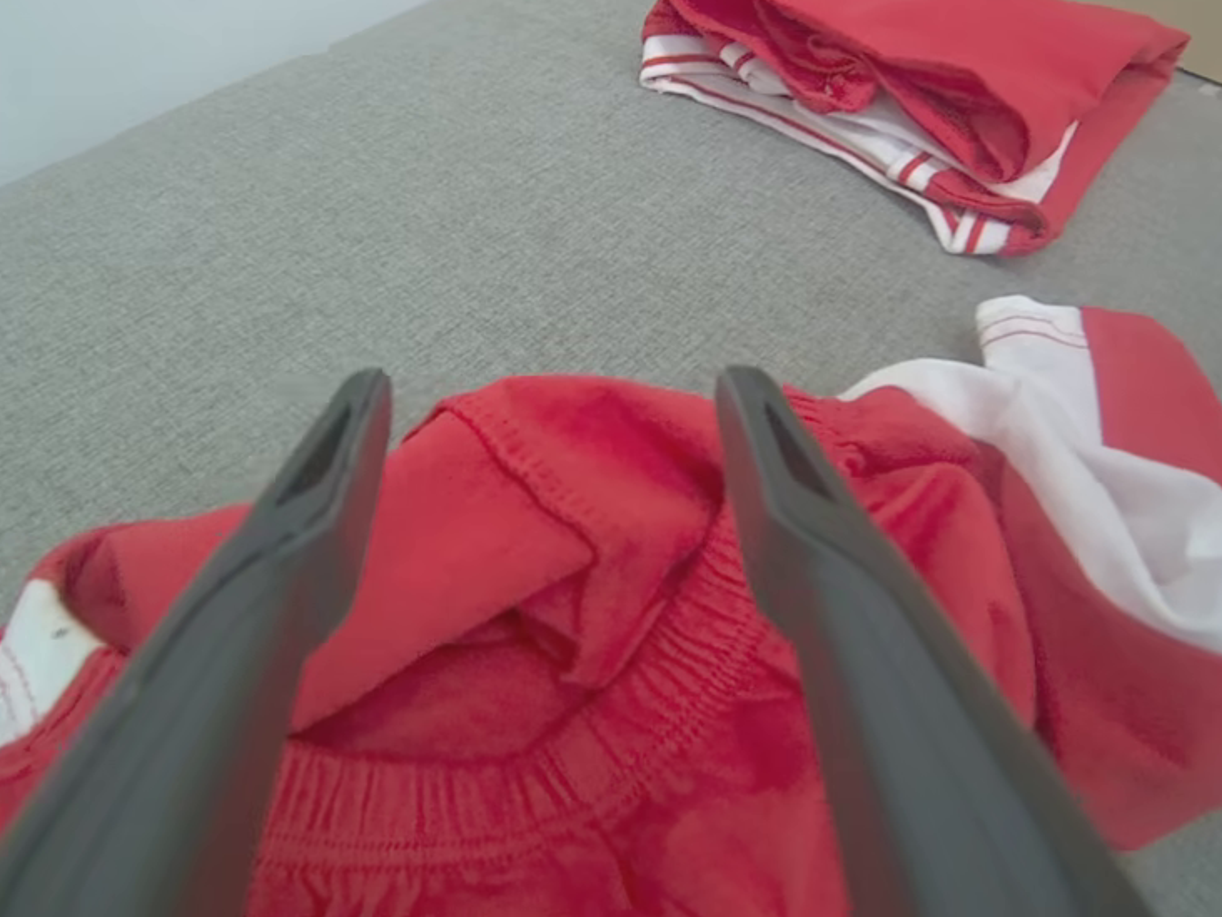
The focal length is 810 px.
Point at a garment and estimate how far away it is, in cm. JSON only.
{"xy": [969, 82], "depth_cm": 27.6}
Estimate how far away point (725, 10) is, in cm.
31.5
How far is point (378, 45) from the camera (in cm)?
39.5
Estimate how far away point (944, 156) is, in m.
0.290
